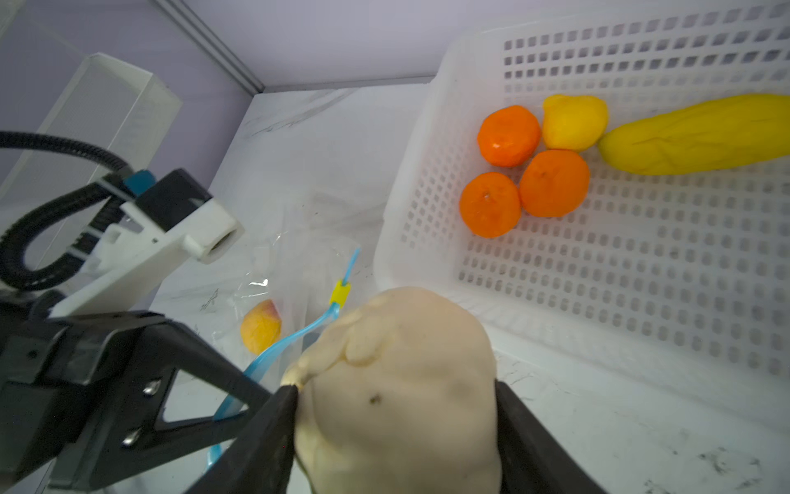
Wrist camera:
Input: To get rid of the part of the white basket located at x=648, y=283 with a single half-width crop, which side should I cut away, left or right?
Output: right
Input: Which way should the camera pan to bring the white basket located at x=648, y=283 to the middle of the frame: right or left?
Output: right
